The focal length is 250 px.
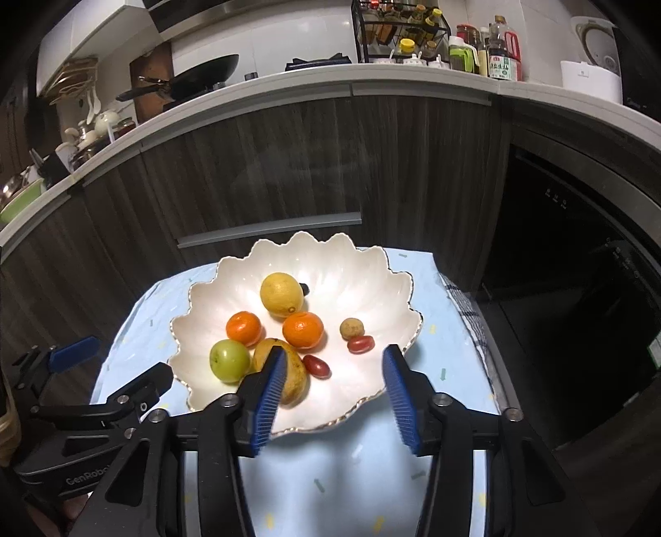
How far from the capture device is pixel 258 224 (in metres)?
0.679

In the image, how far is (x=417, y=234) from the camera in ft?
2.306

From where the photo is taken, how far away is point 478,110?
446 mm

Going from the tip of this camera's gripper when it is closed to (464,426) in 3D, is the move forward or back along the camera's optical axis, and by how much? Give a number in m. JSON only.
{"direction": "back", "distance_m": 0.069}

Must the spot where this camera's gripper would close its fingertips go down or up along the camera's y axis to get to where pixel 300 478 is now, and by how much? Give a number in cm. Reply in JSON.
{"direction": "down", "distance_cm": 14.4}

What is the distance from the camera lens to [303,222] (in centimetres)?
67.1

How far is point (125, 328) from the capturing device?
334mm

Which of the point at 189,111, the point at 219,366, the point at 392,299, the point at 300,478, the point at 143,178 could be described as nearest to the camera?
the point at 300,478

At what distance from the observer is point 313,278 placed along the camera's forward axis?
0.366 meters

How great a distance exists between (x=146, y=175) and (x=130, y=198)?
4.48 inches

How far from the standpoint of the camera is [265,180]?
1.945ft

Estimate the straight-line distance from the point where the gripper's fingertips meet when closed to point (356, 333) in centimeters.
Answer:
15.8

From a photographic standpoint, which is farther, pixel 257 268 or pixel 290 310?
pixel 257 268

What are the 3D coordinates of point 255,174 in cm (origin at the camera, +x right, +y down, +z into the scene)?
(-20.0, -27.8, 58.0)

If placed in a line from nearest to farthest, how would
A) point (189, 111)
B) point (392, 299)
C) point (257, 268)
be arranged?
point (392, 299) < point (257, 268) < point (189, 111)

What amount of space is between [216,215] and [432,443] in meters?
0.734

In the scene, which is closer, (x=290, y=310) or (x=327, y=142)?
(x=290, y=310)

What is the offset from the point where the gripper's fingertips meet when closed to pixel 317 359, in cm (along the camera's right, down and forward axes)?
(-1.8, 4.4, 13.4)

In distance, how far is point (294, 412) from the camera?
0.751 feet

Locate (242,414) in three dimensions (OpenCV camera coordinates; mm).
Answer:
(-30, 43, 72)

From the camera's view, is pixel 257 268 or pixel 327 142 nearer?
pixel 257 268

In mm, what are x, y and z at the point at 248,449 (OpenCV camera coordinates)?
(-26, 49, 61)

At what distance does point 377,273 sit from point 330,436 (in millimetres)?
198

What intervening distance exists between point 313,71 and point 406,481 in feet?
2.213

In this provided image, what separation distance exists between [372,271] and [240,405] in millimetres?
268

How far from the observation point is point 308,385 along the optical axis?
25.6cm

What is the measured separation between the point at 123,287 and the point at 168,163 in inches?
24.32
